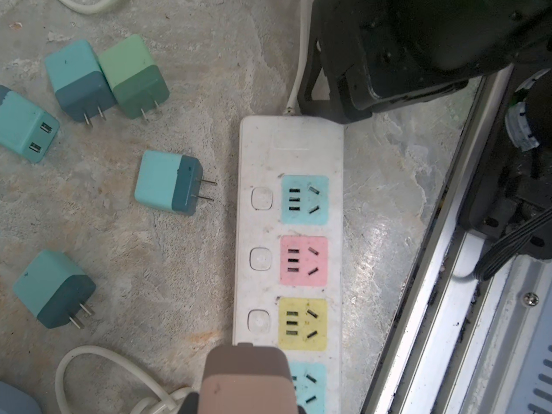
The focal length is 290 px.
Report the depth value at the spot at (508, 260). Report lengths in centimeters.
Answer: I'd say 24.6 centimeters.
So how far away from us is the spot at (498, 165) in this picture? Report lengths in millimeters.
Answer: It's 260 millimeters away.
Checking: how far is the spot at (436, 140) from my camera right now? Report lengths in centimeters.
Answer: Close to 27.2 centimeters.
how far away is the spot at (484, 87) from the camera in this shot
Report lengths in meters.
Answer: Depth: 0.284 meters.
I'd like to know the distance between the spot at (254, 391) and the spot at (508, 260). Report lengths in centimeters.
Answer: Looks like 25.2 centimeters.
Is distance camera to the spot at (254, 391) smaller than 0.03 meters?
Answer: No.
